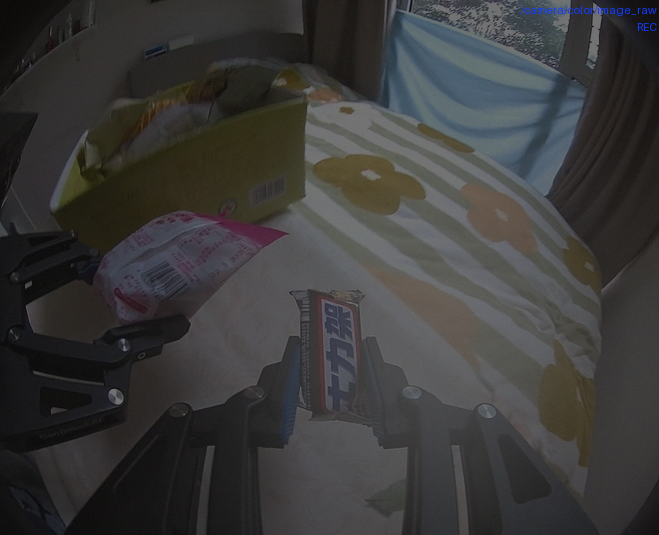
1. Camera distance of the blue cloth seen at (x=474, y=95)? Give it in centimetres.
87.5 cm
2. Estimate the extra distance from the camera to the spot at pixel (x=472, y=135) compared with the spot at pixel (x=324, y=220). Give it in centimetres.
50.6 cm
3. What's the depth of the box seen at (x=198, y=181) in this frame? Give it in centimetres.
17.4 cm
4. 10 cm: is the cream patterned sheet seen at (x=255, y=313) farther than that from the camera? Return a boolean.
true
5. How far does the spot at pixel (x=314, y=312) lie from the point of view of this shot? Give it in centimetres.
10.0 cm
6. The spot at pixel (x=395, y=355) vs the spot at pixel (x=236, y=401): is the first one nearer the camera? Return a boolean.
false
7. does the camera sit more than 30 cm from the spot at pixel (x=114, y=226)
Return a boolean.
false
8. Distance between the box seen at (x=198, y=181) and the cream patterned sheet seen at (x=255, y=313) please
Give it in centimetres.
12.0 cm
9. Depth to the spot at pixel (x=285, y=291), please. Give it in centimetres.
22.1 cm
